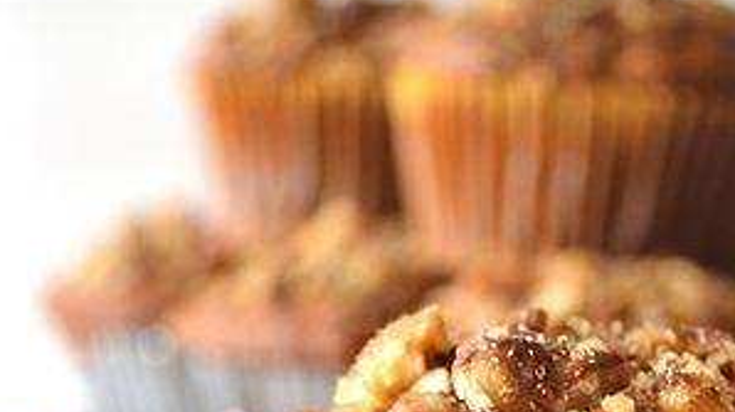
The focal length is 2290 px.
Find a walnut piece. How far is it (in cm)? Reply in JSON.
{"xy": [531, 378], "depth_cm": 20.0}
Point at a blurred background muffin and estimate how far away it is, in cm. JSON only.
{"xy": [612, 119], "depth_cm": 35.0}
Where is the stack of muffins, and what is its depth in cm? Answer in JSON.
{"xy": [529, 215], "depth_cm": 36.7}
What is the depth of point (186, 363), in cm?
39.3
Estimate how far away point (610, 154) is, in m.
0.35
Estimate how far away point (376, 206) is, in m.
0.42
